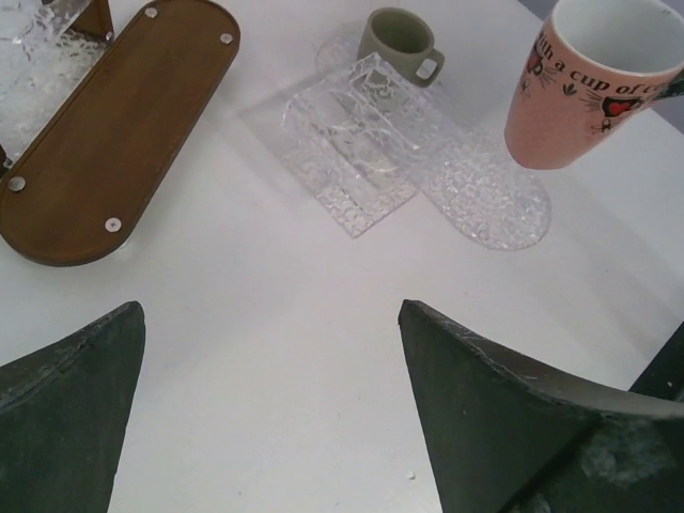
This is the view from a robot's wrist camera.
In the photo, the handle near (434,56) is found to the right of the gripper.
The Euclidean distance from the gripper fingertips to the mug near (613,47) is 0.256 m.
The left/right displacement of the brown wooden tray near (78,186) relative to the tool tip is 0.147 m left.
